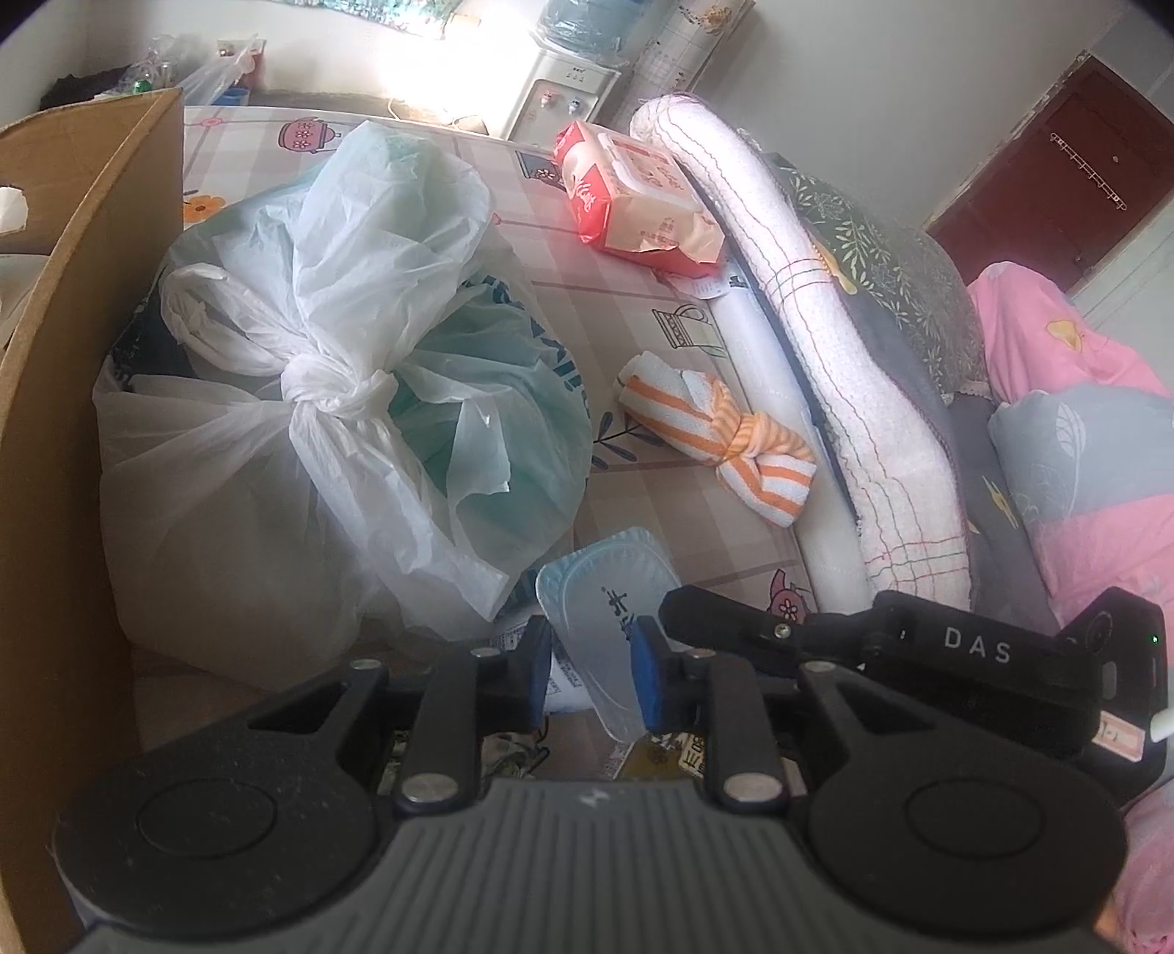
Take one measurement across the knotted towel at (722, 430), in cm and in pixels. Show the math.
True size: about 12.5 cm
Endpoints: (631, 360), (807, 496)
Size in the image = sqrt((807 - 631)^2 + (496 - 360)^2) = 222 px
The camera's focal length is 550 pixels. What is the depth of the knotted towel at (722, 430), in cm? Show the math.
Distance from the camera = focal length * true size / size in the image = 550 * 12.5 / 222 = 31.0 cm
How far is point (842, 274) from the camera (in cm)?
38.1
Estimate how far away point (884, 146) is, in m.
1.772
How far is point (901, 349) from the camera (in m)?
0.369
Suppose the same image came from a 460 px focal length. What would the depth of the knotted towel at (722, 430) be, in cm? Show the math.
Distance from the camera = focal length * true size / size in the image = 460 * 12.5 / 222 = 25.9 cm
